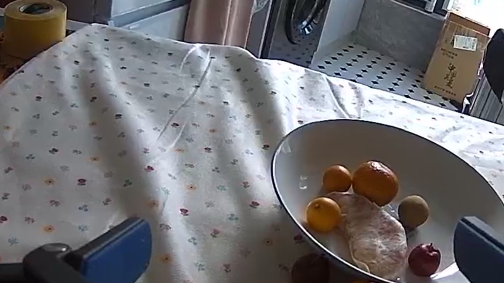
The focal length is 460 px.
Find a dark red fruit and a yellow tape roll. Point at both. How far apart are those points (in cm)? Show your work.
Dark red fruit: at (310, 272), depth: about 28.8 cm
Yellow tape roll: at (35, 29), depth: about 44.5 cm
Difference across the image: about 36.2 cm
Depth difference = 44.5 - 28.8 = 15.7 cm
Distance = sqrt(difference across the image^2 + depth difference^2) = sqrt(36.2^2 + 15.7^2) = 39.5 cm
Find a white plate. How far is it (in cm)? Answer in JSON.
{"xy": [440, 157], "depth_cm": 42.3}
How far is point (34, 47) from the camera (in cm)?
45.2
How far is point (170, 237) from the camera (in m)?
0.29
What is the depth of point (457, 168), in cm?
41.3
